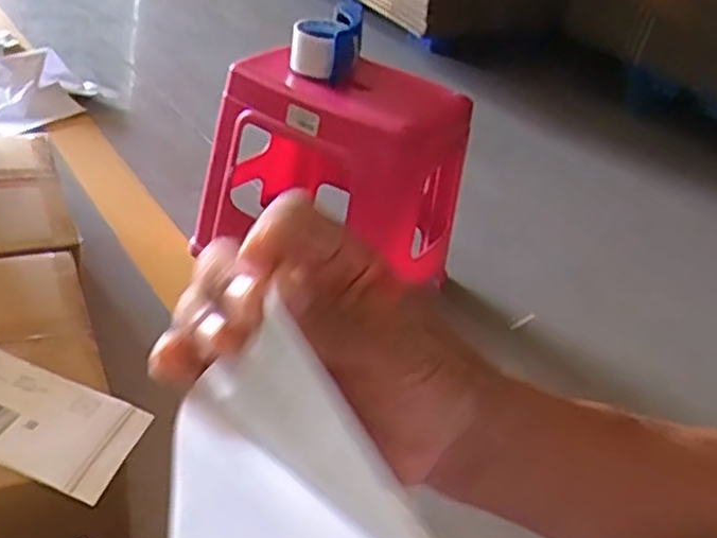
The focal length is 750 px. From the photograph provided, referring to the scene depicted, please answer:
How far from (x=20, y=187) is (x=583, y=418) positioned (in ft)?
2.532

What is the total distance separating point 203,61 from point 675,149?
1.112m

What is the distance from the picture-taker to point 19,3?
1.651 meters

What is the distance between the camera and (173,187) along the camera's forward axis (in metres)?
1.214

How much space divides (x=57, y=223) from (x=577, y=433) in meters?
0.711

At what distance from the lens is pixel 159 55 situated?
1.777 m

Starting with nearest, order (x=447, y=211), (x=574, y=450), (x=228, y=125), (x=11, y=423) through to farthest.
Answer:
(x=574, y=450) → (x=11, y=423) → (x=228, y=125) → (x=447, y=211)

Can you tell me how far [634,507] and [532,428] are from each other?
0.062 meters

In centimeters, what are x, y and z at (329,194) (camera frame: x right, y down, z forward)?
(-4.9, -12.2, 123.3)

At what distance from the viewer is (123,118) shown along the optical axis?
1.365m

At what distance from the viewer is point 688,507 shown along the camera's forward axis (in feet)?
1.042

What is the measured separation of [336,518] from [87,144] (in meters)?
1.234

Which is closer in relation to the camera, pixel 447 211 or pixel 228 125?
pixel 228 125

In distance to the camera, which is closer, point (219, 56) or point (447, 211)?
point (447, 211)

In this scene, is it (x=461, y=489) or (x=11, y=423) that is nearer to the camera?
(x=461, y=489)

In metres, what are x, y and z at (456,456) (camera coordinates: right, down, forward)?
(0.037, 0.072, 0.288)

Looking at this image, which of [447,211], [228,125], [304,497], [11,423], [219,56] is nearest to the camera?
[304,497]

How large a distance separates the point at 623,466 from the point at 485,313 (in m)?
0.842

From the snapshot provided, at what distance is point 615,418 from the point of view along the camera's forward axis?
31.7 cm

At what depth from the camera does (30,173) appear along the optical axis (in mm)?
893

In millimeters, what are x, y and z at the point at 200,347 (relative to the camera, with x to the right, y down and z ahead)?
(-52, 26, 241)

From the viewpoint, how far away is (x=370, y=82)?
105.1 centimetres

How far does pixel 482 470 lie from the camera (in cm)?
29.9
